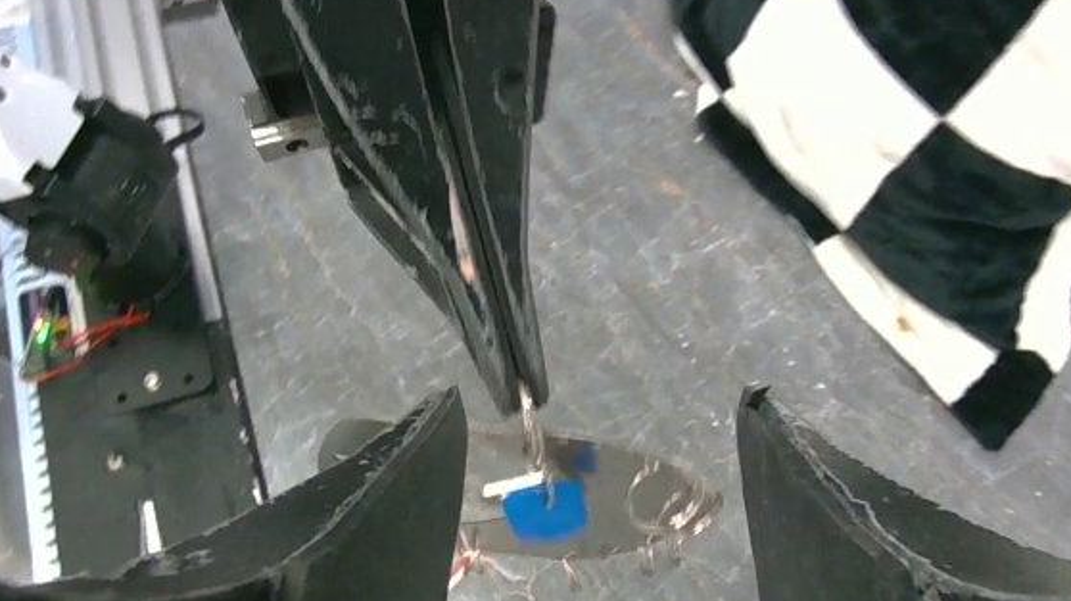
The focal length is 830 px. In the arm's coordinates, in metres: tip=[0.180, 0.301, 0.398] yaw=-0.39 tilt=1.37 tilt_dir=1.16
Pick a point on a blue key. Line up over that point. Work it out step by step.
Blue key: at (542, 511)
Going straight down, the gripper lands at: (566, 520)
Gap right in the picture: about -0.007 m
Gap up in the picture: about 0.001 m
Picture right, in the arm's axes = (cos(yaw), sin(yaw)) = (cos(-0.39), sin(-0.39)) = (0.925, -0.380)
Picture up, in the arm's axes = (-sin(yaw), cos(yaw)) = (0.380, 0.925)
Move = gap right * picture right + gap up * picture up = -0.007 * (0.925, -0.380) + 0.001 * (0.380, 0.925) = (-0.006, 0.004) m
Target = tip + move = (0.180, 0.301) + (-0.006, 0.004) = (0.174, 0.305) m
Length of the move = sqrt((-0.006)^2 + 0.004^2) = 0.007 m
Already lined up (within 0.02 m)? 0.007 < 0.02, so yes
